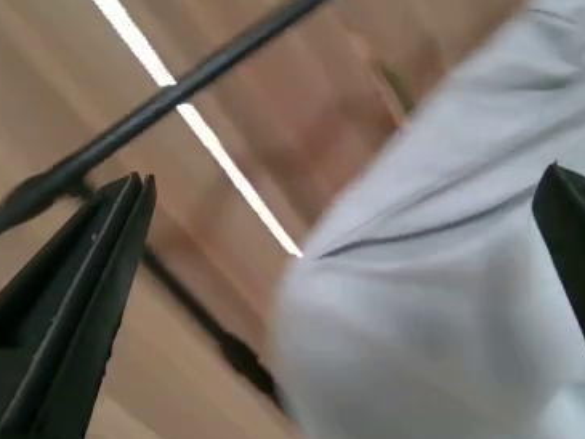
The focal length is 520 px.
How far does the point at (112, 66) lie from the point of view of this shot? 25.1 inches
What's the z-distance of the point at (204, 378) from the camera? 33.4 inches
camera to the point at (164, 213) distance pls 28.8 inches
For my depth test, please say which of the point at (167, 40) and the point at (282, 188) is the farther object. the point at (282, 188)
